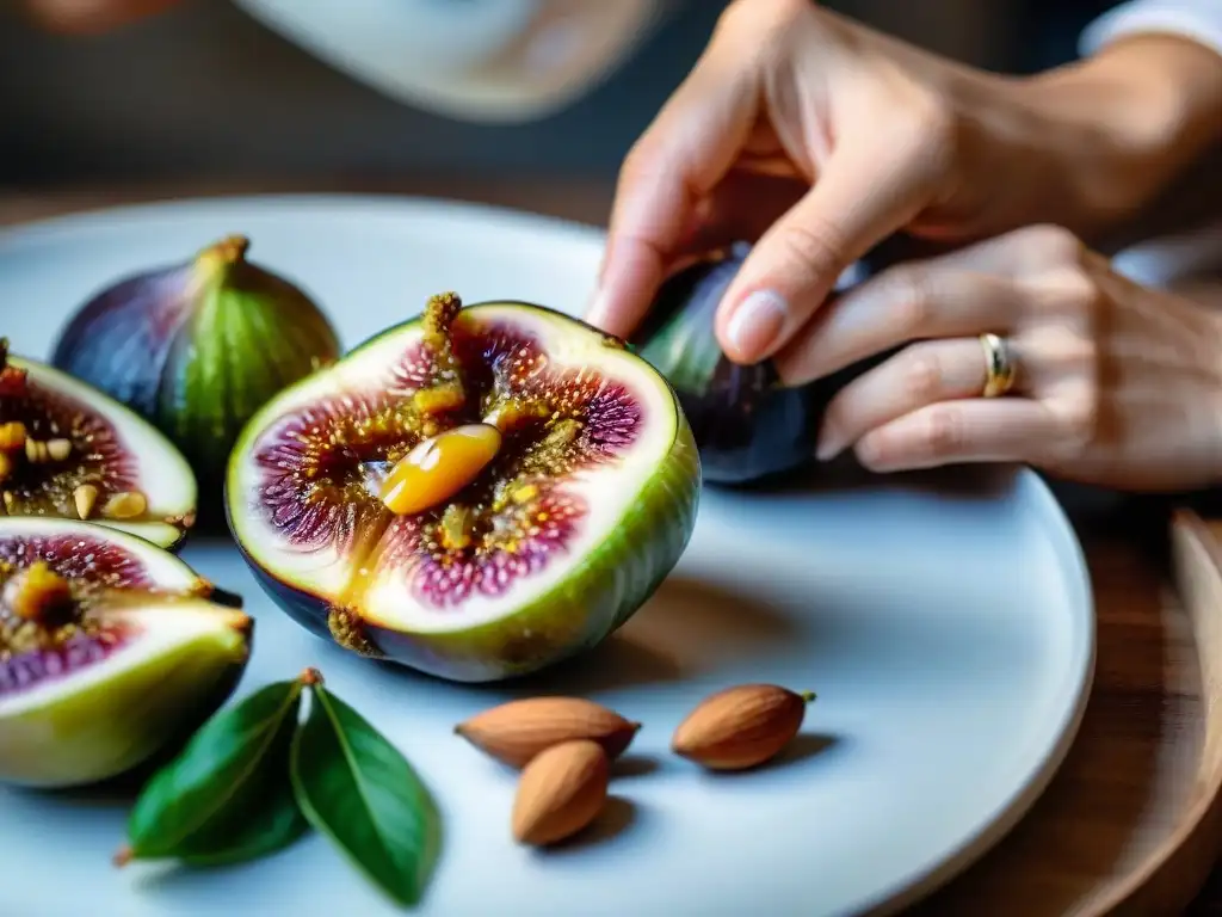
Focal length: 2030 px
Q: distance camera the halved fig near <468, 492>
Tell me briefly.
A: About 292 millimeters from the camera.
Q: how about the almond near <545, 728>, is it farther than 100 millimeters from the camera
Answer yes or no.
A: yes
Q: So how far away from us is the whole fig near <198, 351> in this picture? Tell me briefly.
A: About 324 millimeters.
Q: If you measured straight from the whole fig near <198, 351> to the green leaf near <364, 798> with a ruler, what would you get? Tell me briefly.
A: Straight line: 95 millimeters.
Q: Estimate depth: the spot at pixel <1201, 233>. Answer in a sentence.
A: It's about 434 millimeters away.
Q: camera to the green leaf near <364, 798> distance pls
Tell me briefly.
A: Depth: 260 millimeters.
